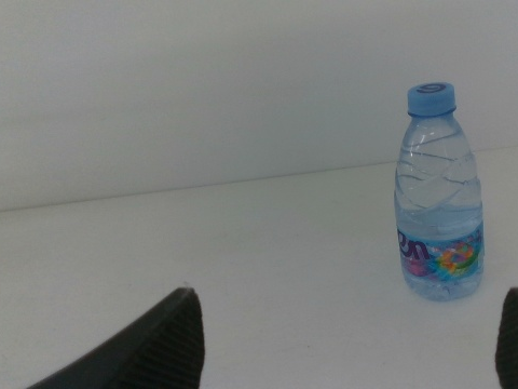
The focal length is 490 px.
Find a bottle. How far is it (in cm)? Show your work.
Pixel: (438, 205)
Edge pixels: (429, 83), (445, 299)
Span in pixels = sqrt((445 - 429)^2 + (299 - 83)^2) = 217 px
True span: about 16.1 cm
Distance from the camera = focal length * true span / span in pixels = 490 * 16.1 / 217 = 36.4 cm
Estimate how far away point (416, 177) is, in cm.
33.3
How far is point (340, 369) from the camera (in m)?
0.34
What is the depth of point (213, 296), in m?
0.43
